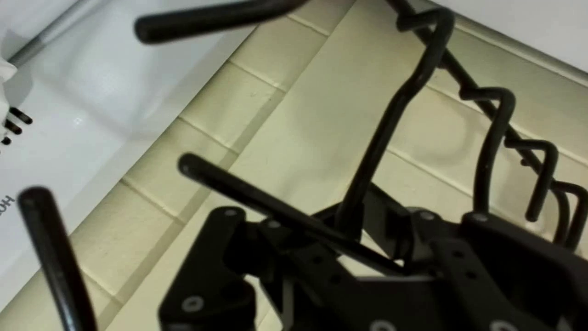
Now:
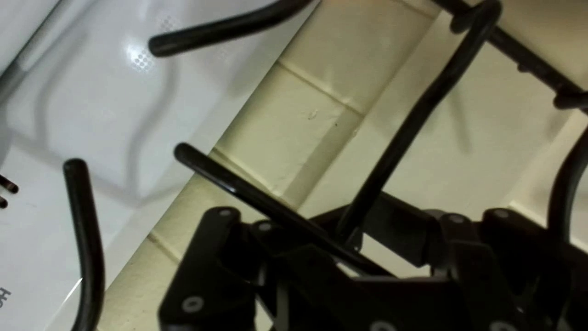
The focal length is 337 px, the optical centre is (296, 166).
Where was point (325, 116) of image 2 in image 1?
[262, 94]
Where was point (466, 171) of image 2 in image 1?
[351, 122]
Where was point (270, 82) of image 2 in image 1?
[224, 73]
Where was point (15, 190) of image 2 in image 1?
[30, 122]
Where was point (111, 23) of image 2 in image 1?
[114, 19]
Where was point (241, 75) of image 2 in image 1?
[206, 60]
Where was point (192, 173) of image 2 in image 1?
[164, 128]
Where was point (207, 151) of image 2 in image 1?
[176, 114]
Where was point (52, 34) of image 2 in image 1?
[69, 21]
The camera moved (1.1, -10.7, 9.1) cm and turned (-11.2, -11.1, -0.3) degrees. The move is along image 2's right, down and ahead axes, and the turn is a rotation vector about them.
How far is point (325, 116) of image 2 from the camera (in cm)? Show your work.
Same point in image 1: (262, 94)
Lens distortion: small
With the camera's turn undone = (262, 94) rotated by (11.2, 11.1, 0.3) degrees = (328, 21)
Parallax in y = 21 - 116 = -95 px
Pixels from centre = 21 - 166 = -145 px
Depth = (focal length × move down - pixels from centre × move ahead) / parallax = (337 × (-10.7) - (-145) × 9.1) / (-95) = (-3605.9 - (-1319.5)) / (-95) = -2286.4 / (-95) = 24.1 cm
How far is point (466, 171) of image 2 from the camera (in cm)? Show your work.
Same point in image 1: (351, 122)
Lens distortion: small
With the camera's turn undone = (351, 122) rotated by (11.2, 11.1, 0.3) degrees = (426, 48)
Parallax in y = 48 - 171 = -123 px
Pixels from centre = 48 - 166 = -118 px
Depth = (focal length × move down - pixels from centre × move ahead) / parallax = (337 × (-10.7) - (-118) × 9.1) / (-123) = (-3605.9 - (-1073.8)) / (-123) = -2532.1 / (-123) = 20.6 cm
